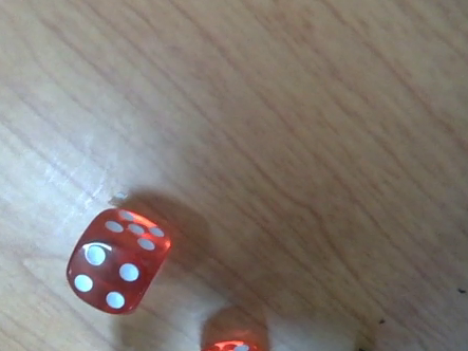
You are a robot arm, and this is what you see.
What would you say the width of the red die at (122,250) is?
1.5 centimetres
What's the z-distance of the red die at (122,250) from the camera?
A: 15.4 centimetres
B: 7.6 centimetres
C: 31.2 centimetres
D: 63.1 centimetres
B
